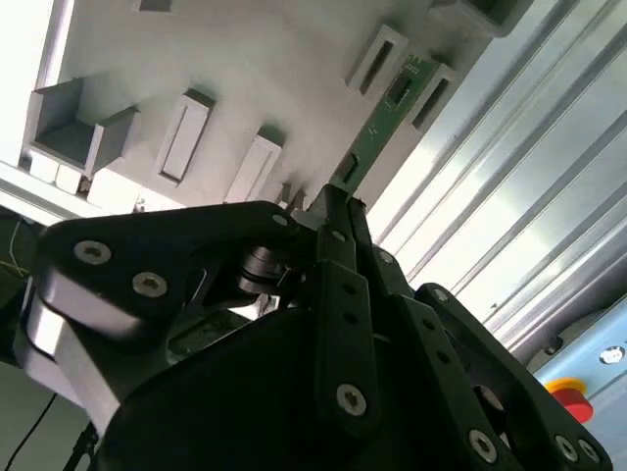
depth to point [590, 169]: 0.254 m.
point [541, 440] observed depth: 0.081 m.
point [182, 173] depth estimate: 0.246 m.
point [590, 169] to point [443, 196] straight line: 0.096 m.
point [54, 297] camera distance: 0.067 m.
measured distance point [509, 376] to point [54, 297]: 0.102 m.
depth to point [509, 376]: 0.097 m.
